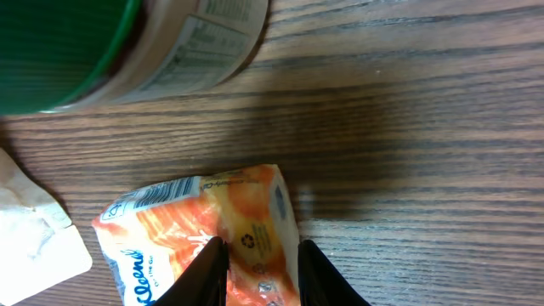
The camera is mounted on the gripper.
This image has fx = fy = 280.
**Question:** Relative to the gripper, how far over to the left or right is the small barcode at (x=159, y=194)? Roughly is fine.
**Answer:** Left: 4 centimetres.

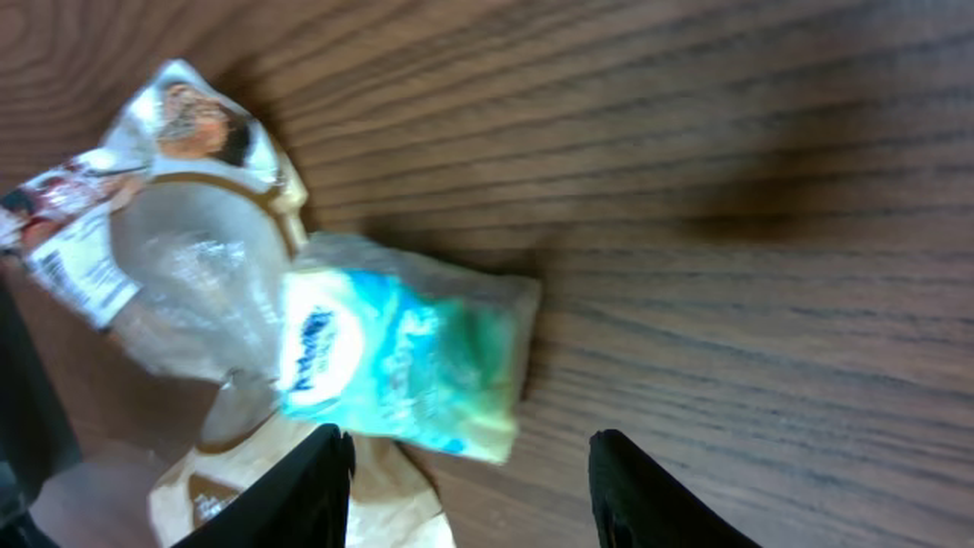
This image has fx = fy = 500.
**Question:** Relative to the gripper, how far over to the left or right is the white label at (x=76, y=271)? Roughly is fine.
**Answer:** Left: 16 centimetres.

